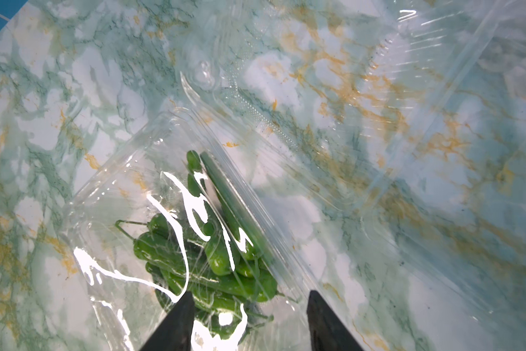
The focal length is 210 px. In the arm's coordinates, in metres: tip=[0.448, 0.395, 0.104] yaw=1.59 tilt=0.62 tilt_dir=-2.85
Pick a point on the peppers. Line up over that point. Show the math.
Peppers: pixel (219, 256)
Where the gripper would land: (258, 271)
Offset right in the image ≈ -0.027 m
Offset up in the image ≈ 0.011 m
Image right, in the arm's axes = (cos(yaw), sin(yaw)) = (cos(1.59), sin(1.59)) = (-0.019, 1.000)
Image up, in the arm's axes = (-sin(yaw), cos(yaw)) = (-1.000, -0.019)
Move = offset right × image right + offset up × image up = -0.027 × (-0.019, 1.000) + 0.011 × (-1.000, -0.019) = (-0.010, -0.027) m
Target = tip + move = (0.448, 0.395) + (-0.010, -0.027) = (0.438, 0.368) m
Distance to move = √((-0.010)² + (-0.027)²) = 0.029 m
Lined up to begin with (within 0.02 m)? 0.029 ≥ 0.02, so no
